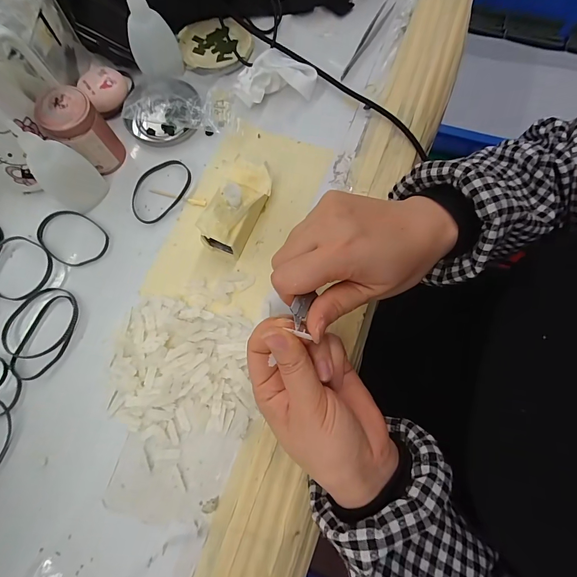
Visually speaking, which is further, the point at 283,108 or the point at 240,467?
the point at 283,108

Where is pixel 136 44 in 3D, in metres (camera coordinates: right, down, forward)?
(-0.146, -0.234, 0.314)

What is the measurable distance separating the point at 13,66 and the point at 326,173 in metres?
0.292

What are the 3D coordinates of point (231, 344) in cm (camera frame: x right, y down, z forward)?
(-4.8, 4.7, 28.0)

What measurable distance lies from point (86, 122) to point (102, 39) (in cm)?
16.0

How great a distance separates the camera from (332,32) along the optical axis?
1.229ft

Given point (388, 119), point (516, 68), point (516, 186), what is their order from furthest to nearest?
1. point (516, 68)
2. point (388, 119)
3. point (516, 186)

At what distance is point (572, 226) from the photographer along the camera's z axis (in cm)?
29.0

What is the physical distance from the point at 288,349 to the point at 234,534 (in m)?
0.156

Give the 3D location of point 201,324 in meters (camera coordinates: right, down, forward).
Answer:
(-0.074, 0.030, 0.285)

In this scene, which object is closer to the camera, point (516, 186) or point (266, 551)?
point (266, 551)

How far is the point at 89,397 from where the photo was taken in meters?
0.273

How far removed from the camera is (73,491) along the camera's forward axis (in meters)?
0.259

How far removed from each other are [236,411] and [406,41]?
0.422 metres

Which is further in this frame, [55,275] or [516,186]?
[55,275]

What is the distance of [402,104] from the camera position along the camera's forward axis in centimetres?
33.5

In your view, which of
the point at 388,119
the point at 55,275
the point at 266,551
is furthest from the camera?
the point at 388,119

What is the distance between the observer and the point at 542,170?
0.262 metres

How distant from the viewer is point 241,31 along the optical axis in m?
0.370

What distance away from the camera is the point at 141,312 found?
0.935ft

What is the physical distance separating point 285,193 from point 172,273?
130mm

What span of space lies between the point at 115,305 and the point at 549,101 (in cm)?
74.5

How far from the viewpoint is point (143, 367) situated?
0.268 metres
